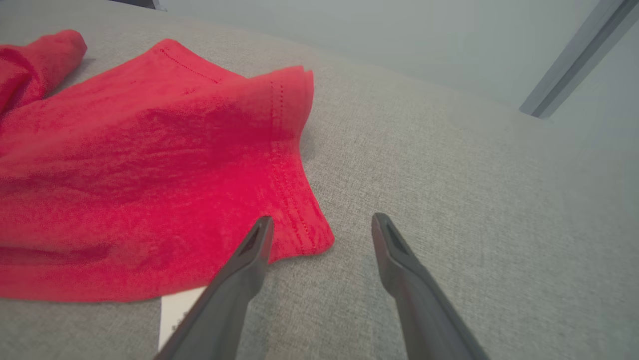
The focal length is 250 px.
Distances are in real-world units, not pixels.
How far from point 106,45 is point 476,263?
1.279ft

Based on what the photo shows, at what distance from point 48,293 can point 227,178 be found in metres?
0.093

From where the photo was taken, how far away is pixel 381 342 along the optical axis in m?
0.108

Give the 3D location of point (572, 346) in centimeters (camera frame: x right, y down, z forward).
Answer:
(12.5, 7.1, 11.4)

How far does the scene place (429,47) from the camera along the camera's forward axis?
49.7cm

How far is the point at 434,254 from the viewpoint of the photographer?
0.439ft

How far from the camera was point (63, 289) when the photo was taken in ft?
0.342

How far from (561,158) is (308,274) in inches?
9.39

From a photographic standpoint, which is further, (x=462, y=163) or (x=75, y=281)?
(x=462, y=163)

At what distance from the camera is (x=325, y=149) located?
0.572 feet

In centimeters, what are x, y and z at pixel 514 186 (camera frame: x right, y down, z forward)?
(13.9, -1.0, 17.2)

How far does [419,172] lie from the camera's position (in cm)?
17.0

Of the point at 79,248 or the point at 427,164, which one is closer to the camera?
the point at 79,248

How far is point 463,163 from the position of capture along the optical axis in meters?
0.181

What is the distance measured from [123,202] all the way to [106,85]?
0.429ft

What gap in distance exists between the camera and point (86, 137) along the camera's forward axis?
10.6 cm

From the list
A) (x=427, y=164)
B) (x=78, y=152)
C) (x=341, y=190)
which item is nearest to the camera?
(x=78, y=152)

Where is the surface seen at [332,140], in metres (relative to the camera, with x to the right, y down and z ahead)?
(0.010, -0.044, 0.181)

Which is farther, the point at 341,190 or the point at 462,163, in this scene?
the point at 462,163

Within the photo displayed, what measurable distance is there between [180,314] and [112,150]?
0.263 feet

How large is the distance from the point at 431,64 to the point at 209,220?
1.887 feet

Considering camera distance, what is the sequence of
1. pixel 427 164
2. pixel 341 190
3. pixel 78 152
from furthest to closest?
pixel 427 164, pixel 341 190, pixel 78 152

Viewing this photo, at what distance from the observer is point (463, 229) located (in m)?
0.145
